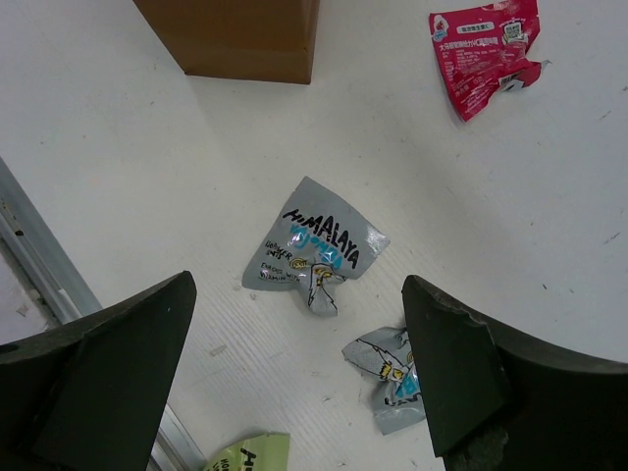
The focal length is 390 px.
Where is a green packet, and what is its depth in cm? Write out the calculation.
Location: (265, 451)
Edges: (220, 452), (287, 452)
Apparent span = 287 − 220 = 67 px
Real span ≈ 5.2 cm
Depth = focal length × real span / apparent span = 390 × 5.2 / 67 = 30.3 cm
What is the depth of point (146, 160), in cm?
32.7
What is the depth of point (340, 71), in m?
0.331
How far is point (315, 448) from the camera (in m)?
0.300
